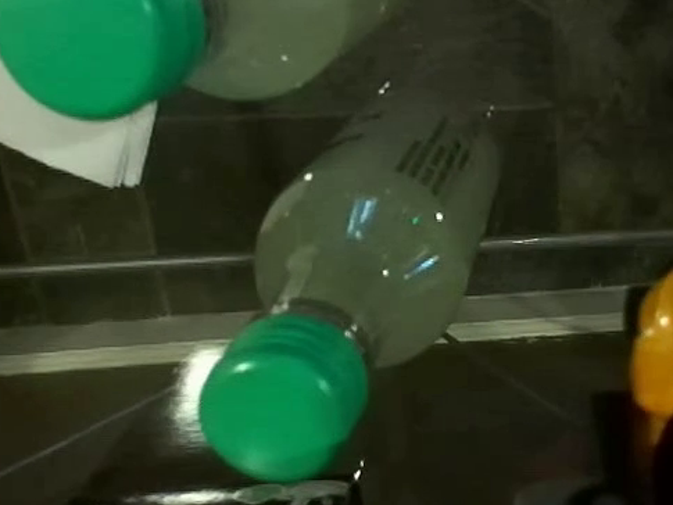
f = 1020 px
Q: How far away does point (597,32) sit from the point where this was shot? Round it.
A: around 102 centimetres
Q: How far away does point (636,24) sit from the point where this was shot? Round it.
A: around 101 centimetres
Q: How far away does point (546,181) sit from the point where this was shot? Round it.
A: around 109 centimetres
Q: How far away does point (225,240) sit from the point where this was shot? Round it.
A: around 118 centimetres
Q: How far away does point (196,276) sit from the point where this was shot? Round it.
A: around 120 centimetres
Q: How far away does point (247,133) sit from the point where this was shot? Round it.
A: around 112 centimetres
